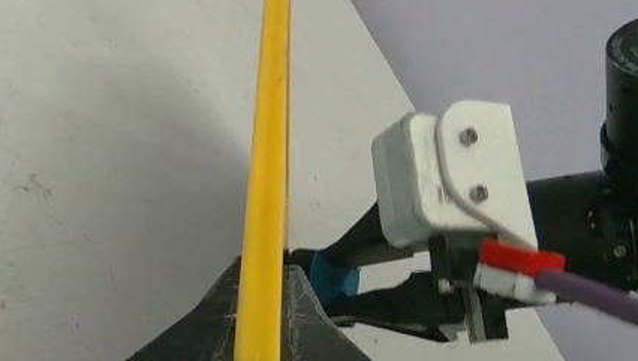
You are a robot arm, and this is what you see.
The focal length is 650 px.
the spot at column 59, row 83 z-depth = 40 cm
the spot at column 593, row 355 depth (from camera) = 79 cm
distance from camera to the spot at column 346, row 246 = 33 cm
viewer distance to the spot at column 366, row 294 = 31 cm
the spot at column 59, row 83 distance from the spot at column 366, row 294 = 23 cm
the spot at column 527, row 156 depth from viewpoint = 81 cm
